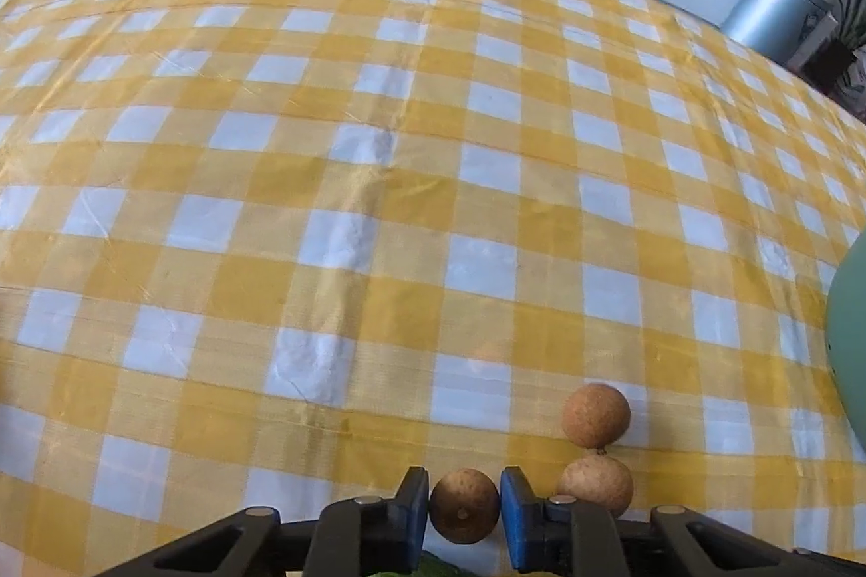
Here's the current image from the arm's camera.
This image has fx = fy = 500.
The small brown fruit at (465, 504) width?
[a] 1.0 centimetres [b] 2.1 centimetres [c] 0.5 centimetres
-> b
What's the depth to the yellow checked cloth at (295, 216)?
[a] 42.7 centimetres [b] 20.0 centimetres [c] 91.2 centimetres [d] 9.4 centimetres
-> b
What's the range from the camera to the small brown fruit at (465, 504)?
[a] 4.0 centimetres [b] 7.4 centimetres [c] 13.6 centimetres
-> c
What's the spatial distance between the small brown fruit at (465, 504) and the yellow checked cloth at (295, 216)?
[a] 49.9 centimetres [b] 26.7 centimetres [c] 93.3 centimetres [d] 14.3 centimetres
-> d
